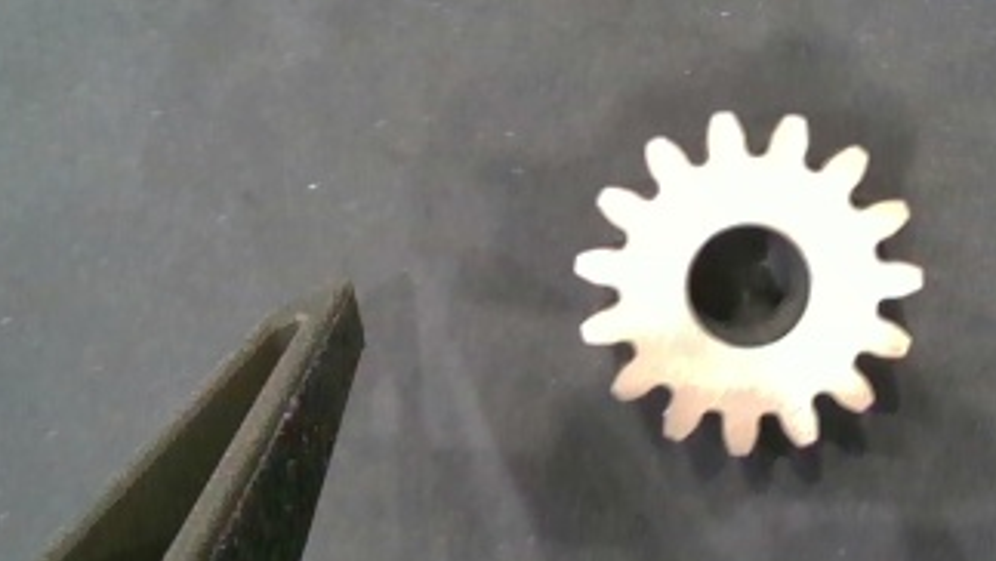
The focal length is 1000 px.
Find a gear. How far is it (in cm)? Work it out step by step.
Pixel: (744, 374)
Edges: (732, 114), (762, 415)
Size in the image = √((762 − 732)² + (415 − 114)²) = 302 px
Physical size ≈ 3.8 cm
Distance = focal length × physical size / size in the image = 1000 × 3.8 / 302 = 12.6 cm
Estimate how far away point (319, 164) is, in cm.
14.4
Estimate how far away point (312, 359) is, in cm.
10.8
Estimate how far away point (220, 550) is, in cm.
8.4
